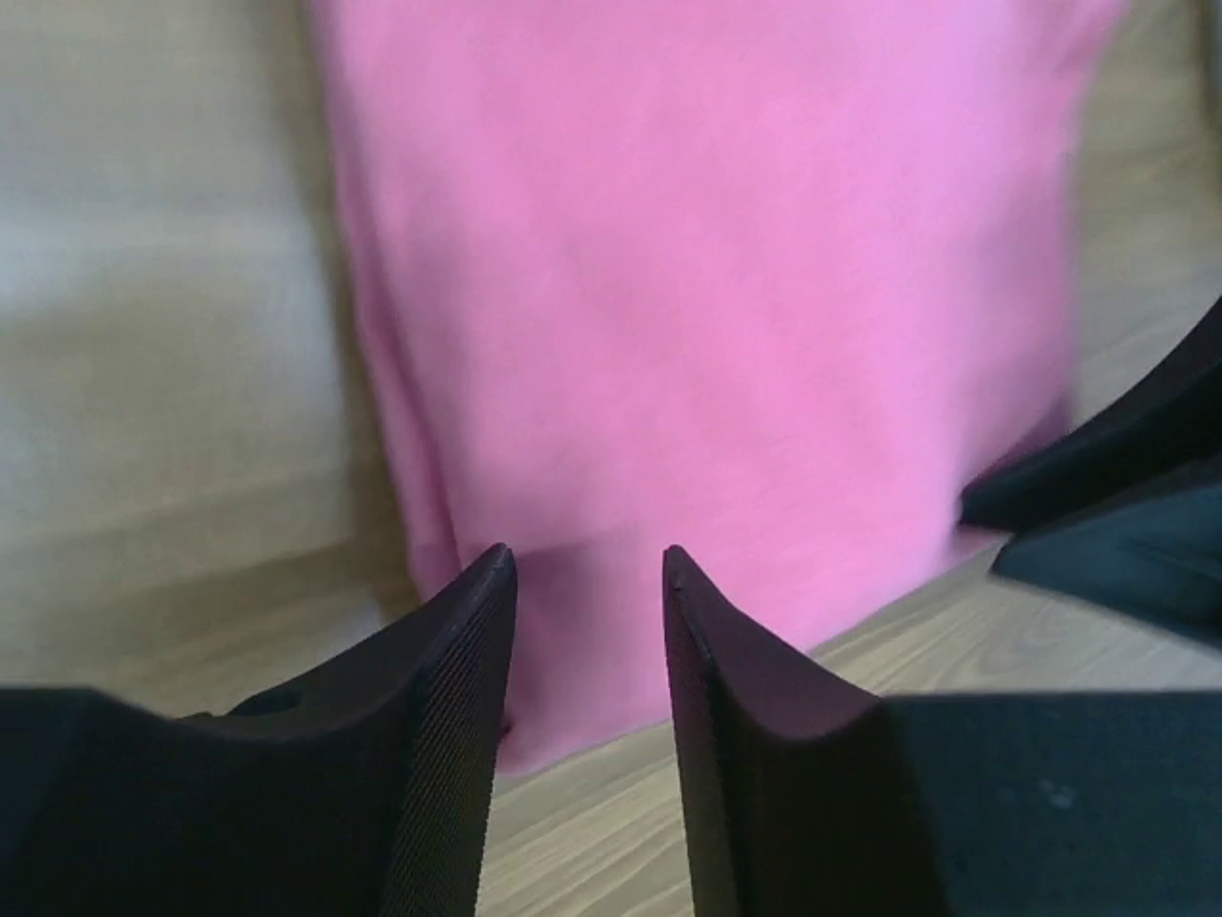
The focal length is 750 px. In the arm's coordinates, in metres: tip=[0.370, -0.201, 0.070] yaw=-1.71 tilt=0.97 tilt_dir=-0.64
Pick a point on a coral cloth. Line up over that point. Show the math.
Coral cloth: at (715, 277)
Where the gripper would land: (504, 538)
Offset right in the image: about 0.059 m
Offset up in the image: about 0.066 m
Image right, in the arm's axes = (cos(yaw), sin(yaw)) = (cos(-1.71), sin(-1.71)) = (-0.139, -0.990)
Image up, in the arm's axes = (-sin(yaw), cos(yaw)) = (0.990, -0.139)
Move = offset right * image right + offset up * image up = 0.059 * (-0.139, -0.990) + 0.066 * (0.990, -0.139) = (0.057, -0.068) m
New position = tip + move = (0.370, -0.201) + (0.057, -0.068) = (0.427, -0.269) m
Distance to move = sqrt(0.057^2 + (-0.068)^2) = 0.089 m
Already lined up (within 0.02 m)? 0.089 >= 0.02, so no
